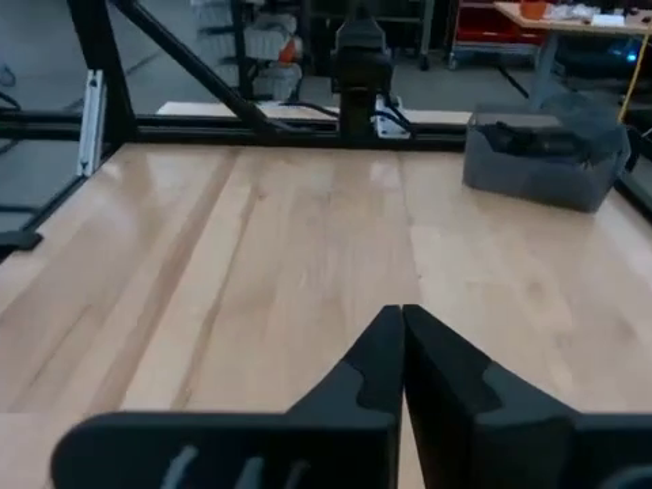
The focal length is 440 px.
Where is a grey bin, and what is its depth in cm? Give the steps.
Location: (564, 185)
Edges: (468, 130), (624, 161)
Size in the image = √((624 − 468)² + (161 − 130)²) = 159 px
Real size ≈ 17.9 cm
Distance from the camera = focal length × real size ÷ size in the image = 440 × 17.9 ÷ 159 = 49.5 cm
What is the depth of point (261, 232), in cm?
48.0
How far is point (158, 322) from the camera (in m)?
0.368
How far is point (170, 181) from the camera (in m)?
0.565
